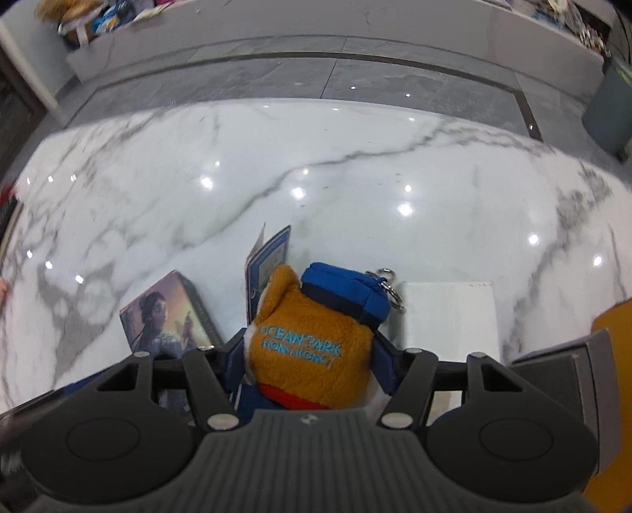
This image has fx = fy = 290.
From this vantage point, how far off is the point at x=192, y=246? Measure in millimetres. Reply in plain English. The range from the camera to the point at x=192, y=246 is 212 mm.
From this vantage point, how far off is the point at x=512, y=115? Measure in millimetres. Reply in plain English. The range from the camera to the point at x=512, y=115 is 723 mm.
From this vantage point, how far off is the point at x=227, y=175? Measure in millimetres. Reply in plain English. The range from the camera to the point at x=227, y=175 is 236 mm.
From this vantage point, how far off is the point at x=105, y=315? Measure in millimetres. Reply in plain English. The range from the camera to the point at x=105, y=315 is 204 mm.
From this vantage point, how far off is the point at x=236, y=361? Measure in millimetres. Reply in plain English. The range from the camera to the point at x=236, y=361 is 105 mm.
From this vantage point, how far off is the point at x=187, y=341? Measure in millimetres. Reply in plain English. The range from the camera to the point at x=187, y=341 is 161 mm.
